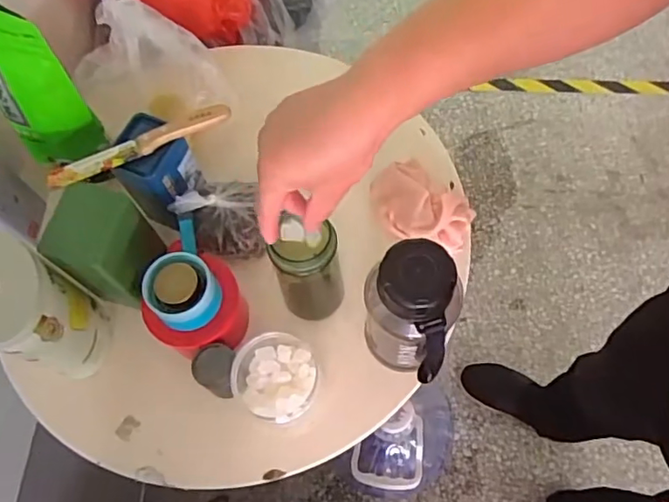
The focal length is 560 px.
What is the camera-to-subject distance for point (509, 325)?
1.390 metres

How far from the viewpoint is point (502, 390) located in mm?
1276

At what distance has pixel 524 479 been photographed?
124.4 cm

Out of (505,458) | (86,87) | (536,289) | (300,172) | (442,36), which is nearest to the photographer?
(442,36)

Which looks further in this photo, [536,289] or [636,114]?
[636,114]

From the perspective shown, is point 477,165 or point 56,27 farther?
point 477,165

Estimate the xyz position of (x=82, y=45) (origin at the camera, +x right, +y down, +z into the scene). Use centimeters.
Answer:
(-42.1, -34.3, 93.1)

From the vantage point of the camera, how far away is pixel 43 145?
25.93 inches

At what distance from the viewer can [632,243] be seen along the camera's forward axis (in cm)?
145.8

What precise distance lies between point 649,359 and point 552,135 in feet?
3.620

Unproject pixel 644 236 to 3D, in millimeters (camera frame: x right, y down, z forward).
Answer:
(815, -38, 1464)

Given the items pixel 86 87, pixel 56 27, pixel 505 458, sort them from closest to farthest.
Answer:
pixel 86 87 < pixel 56 27 < pixel 505 458

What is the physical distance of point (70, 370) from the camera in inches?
24.81

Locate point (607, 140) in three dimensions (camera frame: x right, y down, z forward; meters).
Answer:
(0.780, -0.316, 1.594)

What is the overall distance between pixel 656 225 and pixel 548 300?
0.371 metres

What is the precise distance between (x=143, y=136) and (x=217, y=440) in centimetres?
34.0

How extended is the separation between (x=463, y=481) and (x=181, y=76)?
103.2 centimetres

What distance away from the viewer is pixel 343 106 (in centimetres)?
39.1

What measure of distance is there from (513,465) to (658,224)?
0.750m

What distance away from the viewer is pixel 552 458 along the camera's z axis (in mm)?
1256

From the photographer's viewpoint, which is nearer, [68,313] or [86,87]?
[68,313]

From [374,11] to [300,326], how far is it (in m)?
1.531

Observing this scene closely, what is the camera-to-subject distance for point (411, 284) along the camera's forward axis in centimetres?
45.7
